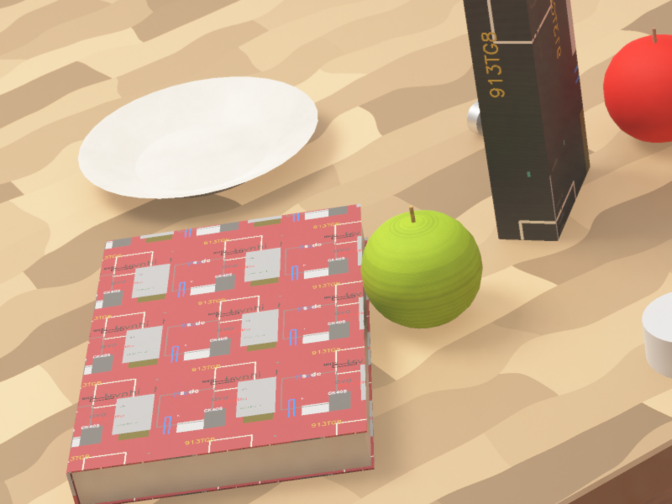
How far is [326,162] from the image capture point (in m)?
1.43

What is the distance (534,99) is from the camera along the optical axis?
1247 mm

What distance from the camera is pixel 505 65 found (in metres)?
1.24

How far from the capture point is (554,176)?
128.5 centimetres

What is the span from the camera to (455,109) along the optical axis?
1.47 m

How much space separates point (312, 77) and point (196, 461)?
477mm

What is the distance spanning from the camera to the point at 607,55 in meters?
1.50

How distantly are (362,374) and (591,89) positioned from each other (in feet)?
1.24

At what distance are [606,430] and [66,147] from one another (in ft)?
1.76

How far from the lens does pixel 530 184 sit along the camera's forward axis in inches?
50.42

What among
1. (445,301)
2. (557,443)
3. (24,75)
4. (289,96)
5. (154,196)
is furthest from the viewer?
(24,75)

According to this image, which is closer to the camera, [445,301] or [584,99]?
[445,301]

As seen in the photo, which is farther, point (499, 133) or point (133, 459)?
point (499, 133)

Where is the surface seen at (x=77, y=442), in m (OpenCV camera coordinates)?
(-0.141, 0.104, 1.157)

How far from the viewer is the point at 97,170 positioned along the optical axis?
1442 mm

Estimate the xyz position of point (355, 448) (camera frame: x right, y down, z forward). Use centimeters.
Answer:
(1.1, 10.4, 113.0)

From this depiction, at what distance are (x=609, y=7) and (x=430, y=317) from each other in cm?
43.3

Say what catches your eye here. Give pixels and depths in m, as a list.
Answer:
- plate [197, 138]: 1.484 m
